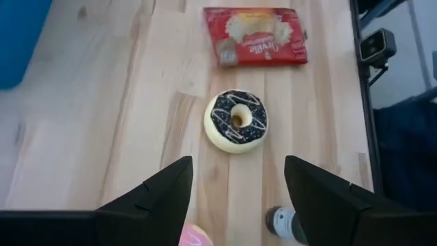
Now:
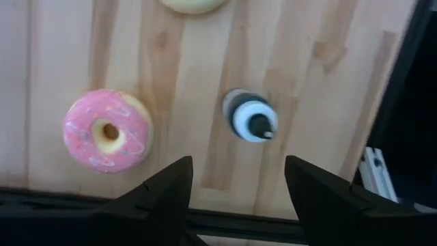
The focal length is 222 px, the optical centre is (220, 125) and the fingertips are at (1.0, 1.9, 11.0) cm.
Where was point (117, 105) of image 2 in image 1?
[190, 236]
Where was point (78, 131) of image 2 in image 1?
out of view
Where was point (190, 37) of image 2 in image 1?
[235, 172]
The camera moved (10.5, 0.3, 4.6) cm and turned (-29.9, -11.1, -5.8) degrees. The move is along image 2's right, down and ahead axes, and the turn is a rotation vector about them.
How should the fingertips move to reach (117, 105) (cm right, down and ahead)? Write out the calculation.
Match in image 1: (190, 236)
Lens distortion: small
Without the rotation = (190, 236) rotated by (29.9, 11.1, 5.8) degrees = (231, 111)
Parallax in x = 231 − 117 = 114 px
Pixels from centre = 231 − 220 = 11 px
Depth = (focal length × move right − pixels from centre × move ahead) ÷ parallax = (222 × 10.5 − 11 × 4.6) ÷ 114 = (2331 − 50.6) ÷ 114 = 2280.4 ÷ 114 = 20.0 cm
Right of the camera = (x − centre x) × depth ÷ focal length = (117 − 220) × 20.0 ÷ 222 = -9.3 cm
Down from the camera = (y − centre y) × depth ÷ focal length = (105 − 125) × 20.0 ÷ 222 = -1.8 cm
From the fingertips = (right, down, depth) − fingertips = (-9.3, -1.8, 20.0) − (1.0, 1.9, 11.0) = (-10.3, -3.7, 9.0) cm
Would closing now pinch that exact spot? no
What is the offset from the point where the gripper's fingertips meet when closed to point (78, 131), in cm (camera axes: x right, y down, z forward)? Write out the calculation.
Match in image 1: out of view, so can't triangulate
Estimated depth ≈ 20.3 cm
Right of the camera ≈ -13.2 cm
Down from the camera ≈ 0.6 cm
From the fingertips = (right, down, depth) − fingertips = (-13.2, 0.6, 20.3) − (1.0, 1.9, 11.0) = (-14.2, -1.3, 9.3) cm
Would closing now pinch that exact spot? no
